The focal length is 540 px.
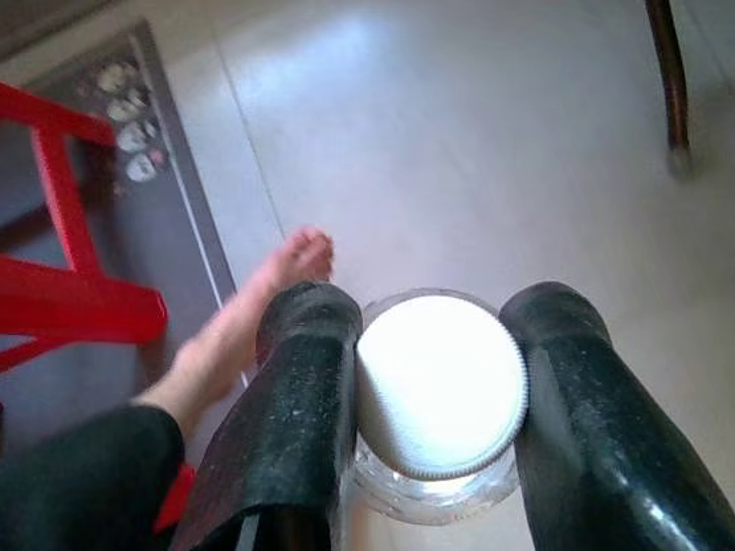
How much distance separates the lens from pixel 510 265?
0.647 metres

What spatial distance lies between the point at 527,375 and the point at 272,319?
1.66 inches

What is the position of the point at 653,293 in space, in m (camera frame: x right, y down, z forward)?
(0.332, 0.021, 0.607)

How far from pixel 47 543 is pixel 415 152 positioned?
551mm

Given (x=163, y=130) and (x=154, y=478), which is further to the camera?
(x=163, y=130)

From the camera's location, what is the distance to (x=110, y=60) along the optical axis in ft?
2.767

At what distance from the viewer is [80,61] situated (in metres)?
0.857

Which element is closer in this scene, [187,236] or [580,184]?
[580,184]

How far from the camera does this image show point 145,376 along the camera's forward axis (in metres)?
0.753

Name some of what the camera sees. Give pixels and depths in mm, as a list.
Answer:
- dark sleeve [58, 500]: 328 mm
- white lid [440, 384]: 79 mm

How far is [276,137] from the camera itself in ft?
2.462

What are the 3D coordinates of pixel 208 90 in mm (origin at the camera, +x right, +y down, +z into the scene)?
(-227, -266, 790)

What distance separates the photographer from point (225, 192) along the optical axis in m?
0.756

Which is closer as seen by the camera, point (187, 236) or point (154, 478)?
point (154, 478)

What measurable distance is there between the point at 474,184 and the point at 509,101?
0.380ft

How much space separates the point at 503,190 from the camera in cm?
66.1

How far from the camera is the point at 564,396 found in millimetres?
65
